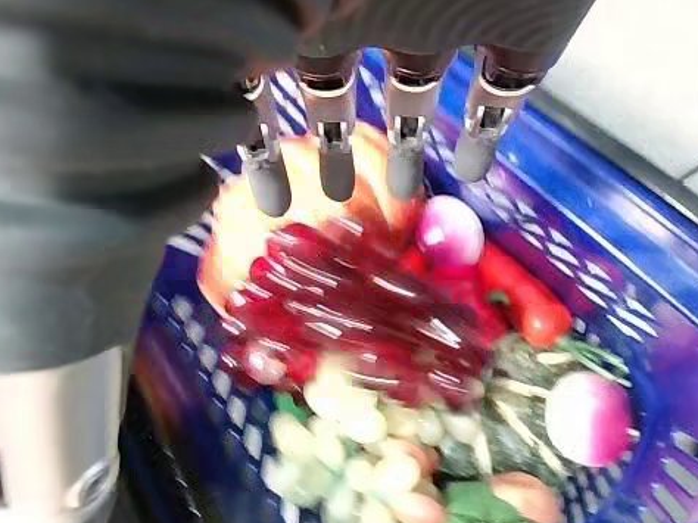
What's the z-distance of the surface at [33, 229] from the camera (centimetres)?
4.9 cm
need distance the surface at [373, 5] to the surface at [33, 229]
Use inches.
2.3 in
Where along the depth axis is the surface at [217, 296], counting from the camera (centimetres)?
35.1 cm
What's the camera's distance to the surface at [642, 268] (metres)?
0.225 m
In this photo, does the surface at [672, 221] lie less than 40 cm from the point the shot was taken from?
Yes
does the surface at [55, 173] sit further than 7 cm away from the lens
No
